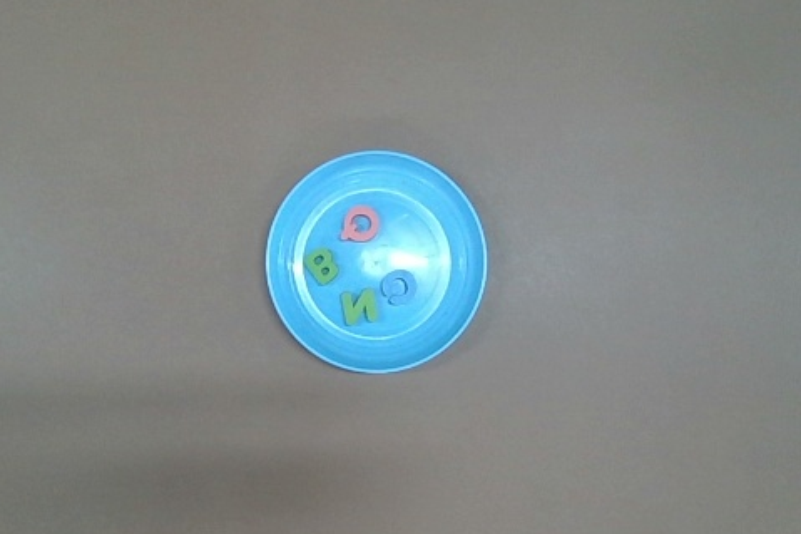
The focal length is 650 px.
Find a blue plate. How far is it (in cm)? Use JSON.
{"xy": [448, 210], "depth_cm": 58.6}
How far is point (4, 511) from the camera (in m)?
0.615
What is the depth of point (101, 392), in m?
0.610
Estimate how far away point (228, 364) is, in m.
0.608
